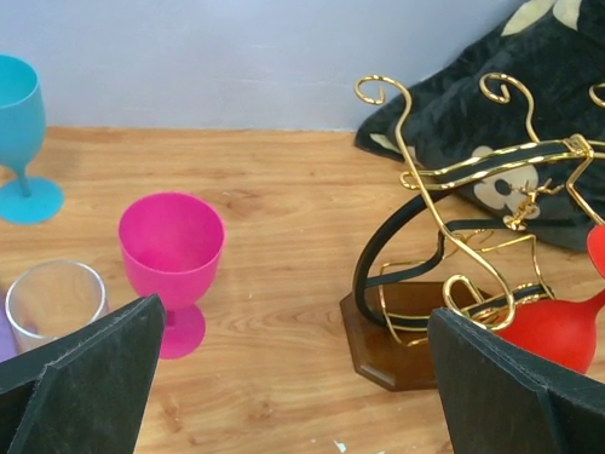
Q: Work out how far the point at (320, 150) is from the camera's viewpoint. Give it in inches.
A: Approximately 29.3 in.
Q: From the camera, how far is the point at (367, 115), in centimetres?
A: Approximately 78.1 cm.
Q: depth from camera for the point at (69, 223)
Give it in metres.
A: Approximately 0.552 m.
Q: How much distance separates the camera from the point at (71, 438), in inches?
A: Approximately 3.5 in.
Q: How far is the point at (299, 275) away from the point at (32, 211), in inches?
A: Approximately 12.8 in.
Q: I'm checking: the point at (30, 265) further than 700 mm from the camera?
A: Nope.
